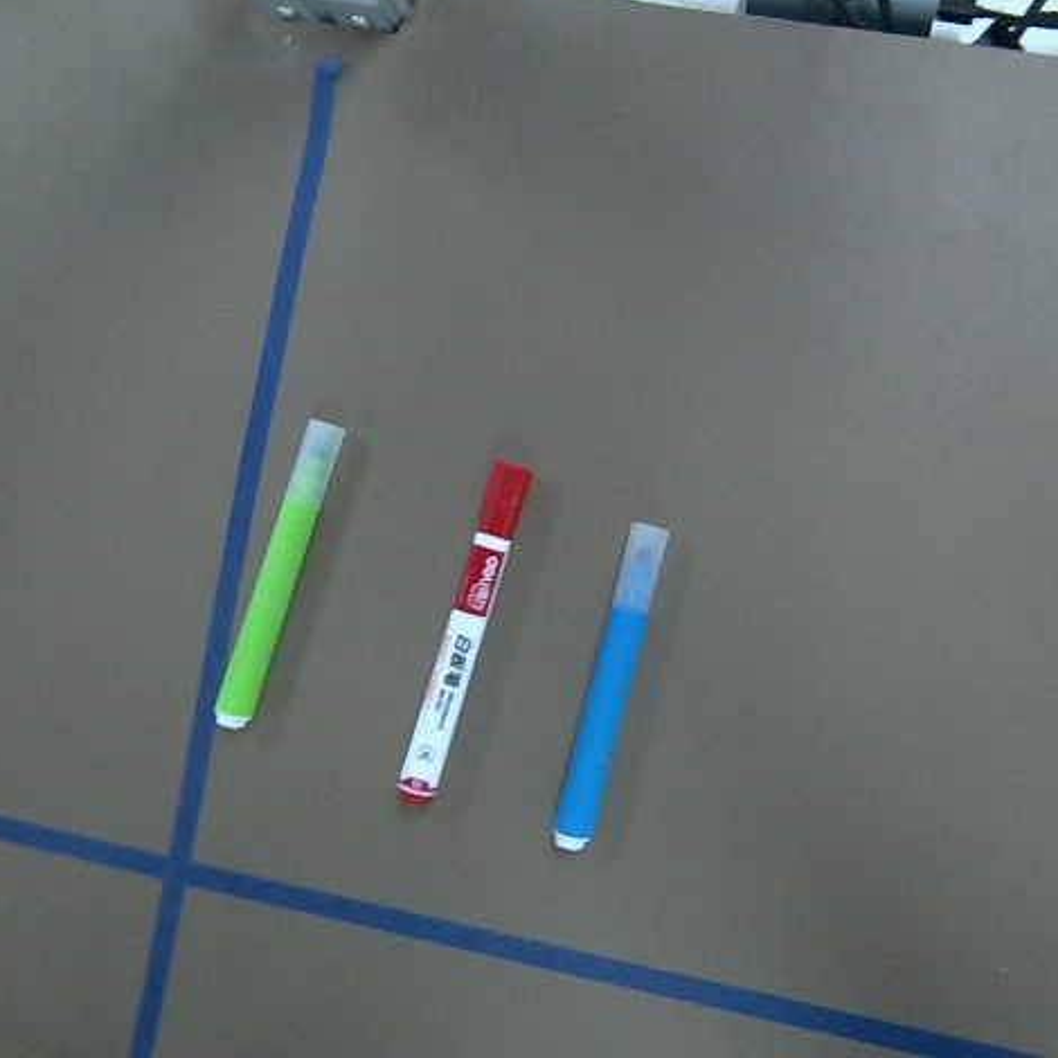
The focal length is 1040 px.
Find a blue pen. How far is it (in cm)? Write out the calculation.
Position in the image: (608, 692)
Endpoints: (568, 848), (650, 525)
Span in the image = √((650 - 568)² + (848 - 525)²) = 333 px
Actual span ≈ 13.2 cm
Distance = focal length × actual span / span in the image = 1040 × 13.2 / 333 = 41.2 cm
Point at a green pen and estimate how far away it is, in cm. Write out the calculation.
Position in the image: (239, 698)
Endpoints: (229, 728), (326, 424)
Span in the image = √((326 - 229)² + (728 - 424)²) = 319 px
Actual span ≈ 13.2 cm
Distance = focal length × actual span / span in the image = 1040 × 13.2 / 319 = 43.0 cm
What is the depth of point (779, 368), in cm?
42.3
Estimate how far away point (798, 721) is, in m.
0.41
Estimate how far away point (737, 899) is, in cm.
40.9
